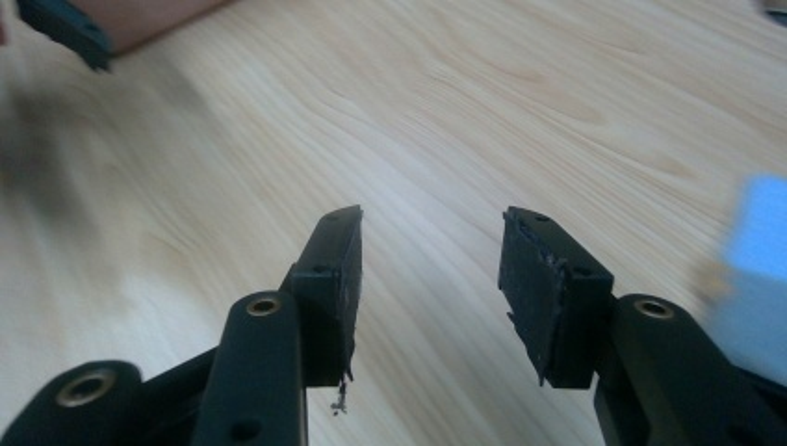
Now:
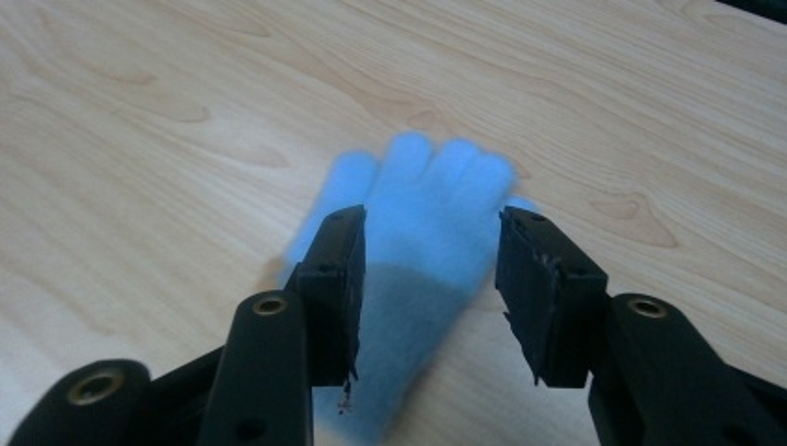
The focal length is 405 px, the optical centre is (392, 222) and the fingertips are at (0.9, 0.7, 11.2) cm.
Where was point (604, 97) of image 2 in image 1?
out of view
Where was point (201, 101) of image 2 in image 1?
[592, 104]
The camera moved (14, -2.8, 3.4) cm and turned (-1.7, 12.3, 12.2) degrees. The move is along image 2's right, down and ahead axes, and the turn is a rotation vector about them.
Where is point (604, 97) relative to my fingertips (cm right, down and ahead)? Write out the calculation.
Same point in image 1: out of view, so can't triangulate
Depth ~ 21.0 cm
Right of the camera = (x - centre x) * depth / focal length = (604 - 392) * 21.0 / 405 = 11.0 cm
Down from the camera = (y - centre y) * depth / focal length = (97 - 222) * 21.0 / 405 = -6.5 cm
From the fingertips = (right, down, depth) - fingertips = (11.0, -6.5, 21.0) - (0.9, 0.7, 11.2) = (10.1, -7.2, 9.8) cm
Between the fingers? no
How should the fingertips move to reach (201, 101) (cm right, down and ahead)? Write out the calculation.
Same point in image 1: (592, 104)
Lens distortion: small
Corrected for the turn = (592, 104) rotated by (1.7, -12.3, -12.2) degrees = (467, 71)
Parallax in x = 467 - 201 = 266 px
Pixels from centre = 467 - 392 = 75 px
Depth = (focal length * move right - pixels from centre * move ahead) / parallax = (405 * 14 - 75 * 3.4) / 266 = (5670 - 255) / 266 = 5415 / 266 = 20.4 cm
Right of the camera = (x - centre x) * depth / focal length = (201 - 392) * 20.4 / 405 = -9.6 cm
Down from the camera = (y - centre y) * depth / focal length = (101 - 222) * 20.4 / 405 = -6.1 cm
From the fingertips = (right, down, depth) - fingertips = (-9.6, -6.1, 20.4) - (0.9, 0.7, 11.2) = (-10.5, -6.8, 9.2) cm
Between the fingers? no
